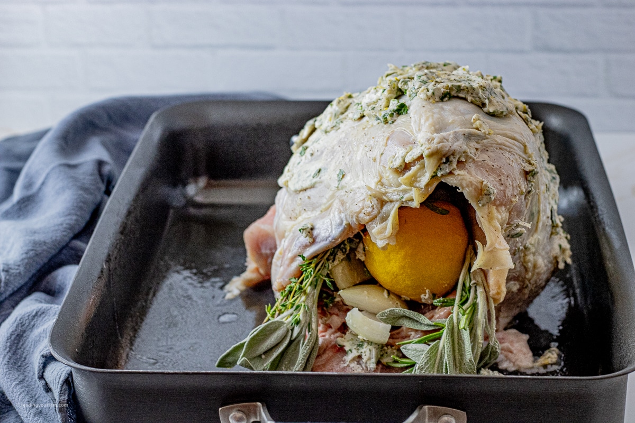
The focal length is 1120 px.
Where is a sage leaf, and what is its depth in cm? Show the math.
Position in the image: (406, 319)
Edges: (378, 313), (438, 327)
Apparent size = √((438 - 378)² + (327 - 313)²) = 62 px
Physical size ≈ 4.1 cm
Distance = focal length × physical size / apparent size = 1120 × 4.1 / 62 = 74.1 cm
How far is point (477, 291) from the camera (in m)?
0.734
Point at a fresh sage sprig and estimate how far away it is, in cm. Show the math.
Position in the image: (289, 320)
Edges: (254, 369), (350, 238)
Apparent size = √((350 - 254)² + (369 - 238)²) = 162 px
Physical size ≈ 10.9 cm
Distance = focal length × physical size / apparent size = 1120 × 10.9 / 162 = 75.4 cm
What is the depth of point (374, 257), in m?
0.760
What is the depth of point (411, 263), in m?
0.747
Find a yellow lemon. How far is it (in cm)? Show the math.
Position in the image: (421, 251)
Edges: (380, 283), (463, 221)
Apparent size = √((463 - 380)² + (283 - 221)²) = 104 px
Physical size ≈ 6.9 cm
Distance = focal length × physical size / apparent size = 1120 × 6.9 / 104 = 74.3 cm
